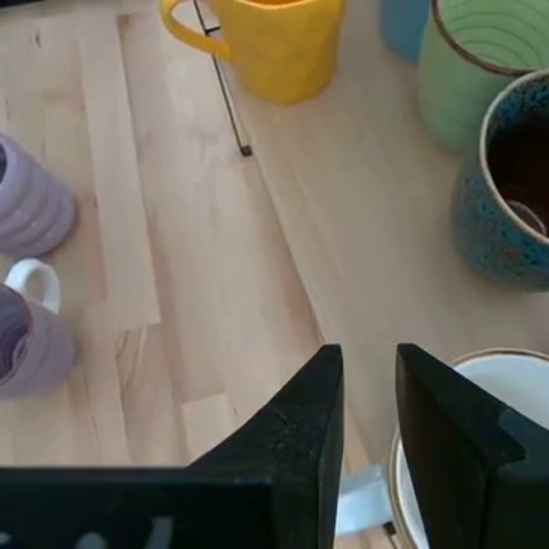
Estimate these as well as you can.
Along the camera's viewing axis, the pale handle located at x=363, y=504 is 18.8 centimeters out.
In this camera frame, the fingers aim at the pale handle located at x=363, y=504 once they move down.
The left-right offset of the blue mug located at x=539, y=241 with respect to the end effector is 8.2 centimeters right.
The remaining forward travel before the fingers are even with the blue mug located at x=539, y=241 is 11.1 centimeters.
